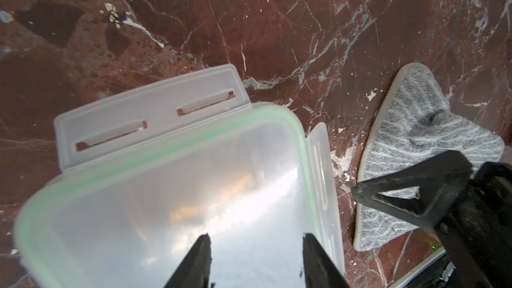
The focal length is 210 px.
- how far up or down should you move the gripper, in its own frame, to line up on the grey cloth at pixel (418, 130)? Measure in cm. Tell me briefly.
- It's 3 cm down in the gripper's frame.
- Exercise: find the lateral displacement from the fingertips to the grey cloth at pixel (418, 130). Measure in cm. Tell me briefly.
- 19 cm to the right, more or less.
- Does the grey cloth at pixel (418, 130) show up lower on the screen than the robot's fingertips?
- No.
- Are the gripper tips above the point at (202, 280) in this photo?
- Yes.
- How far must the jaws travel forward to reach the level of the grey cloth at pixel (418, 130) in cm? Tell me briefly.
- About 16 cm along the axis.
